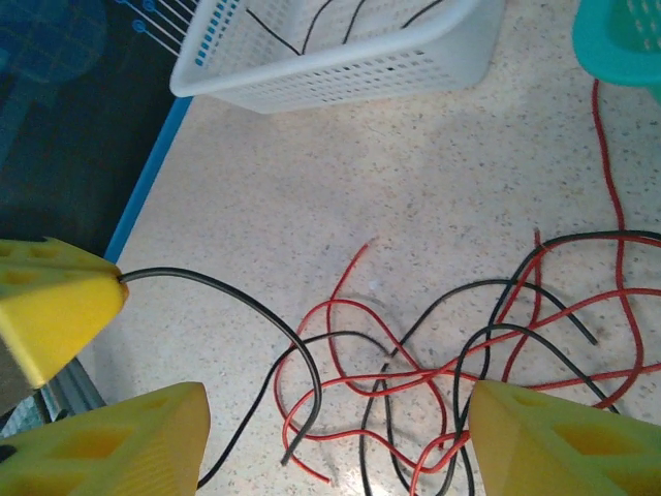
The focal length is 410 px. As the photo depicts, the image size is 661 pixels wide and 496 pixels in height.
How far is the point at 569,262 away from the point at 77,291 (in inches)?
10.14

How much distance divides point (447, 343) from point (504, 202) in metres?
0.107

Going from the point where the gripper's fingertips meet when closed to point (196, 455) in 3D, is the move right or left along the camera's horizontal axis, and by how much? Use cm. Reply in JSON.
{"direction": "left", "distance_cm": 3.1}

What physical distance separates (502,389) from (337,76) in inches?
11.98

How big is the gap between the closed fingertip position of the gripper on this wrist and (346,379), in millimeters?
228

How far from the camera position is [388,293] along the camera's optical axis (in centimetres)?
31.8

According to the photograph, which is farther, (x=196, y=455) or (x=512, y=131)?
(x=512, y=131)

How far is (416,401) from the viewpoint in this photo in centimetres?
27.9

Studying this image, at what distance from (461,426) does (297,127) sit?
1.125 ft

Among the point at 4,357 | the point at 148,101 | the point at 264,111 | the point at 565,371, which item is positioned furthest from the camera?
the point at 148,101

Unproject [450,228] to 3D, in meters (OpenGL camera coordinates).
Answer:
(0.089, 0.017, -0.302)

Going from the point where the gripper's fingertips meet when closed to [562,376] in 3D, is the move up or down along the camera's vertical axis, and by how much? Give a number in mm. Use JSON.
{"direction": "down", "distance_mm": 37}

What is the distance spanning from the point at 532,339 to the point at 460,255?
74 mm

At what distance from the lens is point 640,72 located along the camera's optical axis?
15.7cm

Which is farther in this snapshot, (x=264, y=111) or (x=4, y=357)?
(x=264, y=111)

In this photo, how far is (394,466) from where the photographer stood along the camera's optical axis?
27.0 cm

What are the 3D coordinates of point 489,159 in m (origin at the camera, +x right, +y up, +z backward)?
(0.117, 0.069, -0.300)

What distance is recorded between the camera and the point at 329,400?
32.1 cm

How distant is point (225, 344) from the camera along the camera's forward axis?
0.414 meters

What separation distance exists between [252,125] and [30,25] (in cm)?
34.0

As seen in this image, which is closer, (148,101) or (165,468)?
(165,468)

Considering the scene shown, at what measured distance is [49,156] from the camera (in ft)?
1.946

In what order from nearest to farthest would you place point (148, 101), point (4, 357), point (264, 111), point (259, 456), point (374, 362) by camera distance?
point (4, 357)
point (374, 362)
point (259, 456)
point (264, 111)
point (148, 101)

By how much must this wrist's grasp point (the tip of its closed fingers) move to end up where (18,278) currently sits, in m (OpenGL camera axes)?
(-0.103, 0.026, -0.037)

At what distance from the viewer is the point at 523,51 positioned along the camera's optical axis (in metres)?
0.309

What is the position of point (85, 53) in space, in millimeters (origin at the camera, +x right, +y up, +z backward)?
(-363, 293, -588)

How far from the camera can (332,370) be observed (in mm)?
328
